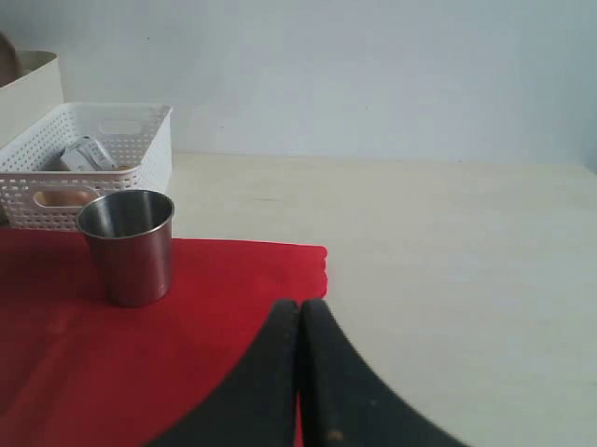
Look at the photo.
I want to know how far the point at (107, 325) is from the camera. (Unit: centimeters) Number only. 36.9
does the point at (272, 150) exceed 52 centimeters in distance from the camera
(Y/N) Y.
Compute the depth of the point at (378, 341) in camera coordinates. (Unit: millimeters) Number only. 380
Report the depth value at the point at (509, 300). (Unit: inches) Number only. 16.9
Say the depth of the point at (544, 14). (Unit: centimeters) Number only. 57.2
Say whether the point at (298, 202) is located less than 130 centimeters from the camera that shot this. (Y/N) Y.
